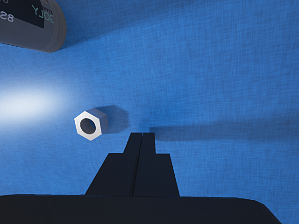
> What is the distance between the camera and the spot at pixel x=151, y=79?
129 millimetres
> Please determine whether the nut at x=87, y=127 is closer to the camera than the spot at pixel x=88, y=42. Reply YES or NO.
NO
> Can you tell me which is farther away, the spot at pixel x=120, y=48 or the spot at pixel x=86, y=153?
the spot at pixel x=86, y=153
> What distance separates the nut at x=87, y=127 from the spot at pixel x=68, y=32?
108 millimetres
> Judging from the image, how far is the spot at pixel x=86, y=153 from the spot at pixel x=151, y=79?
139 millimetres
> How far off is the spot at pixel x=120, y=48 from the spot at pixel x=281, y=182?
228 millimetres
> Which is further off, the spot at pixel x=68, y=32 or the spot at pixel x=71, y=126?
the spot at pixel x=71, y=126
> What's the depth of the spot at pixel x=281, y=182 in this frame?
133 millimetres
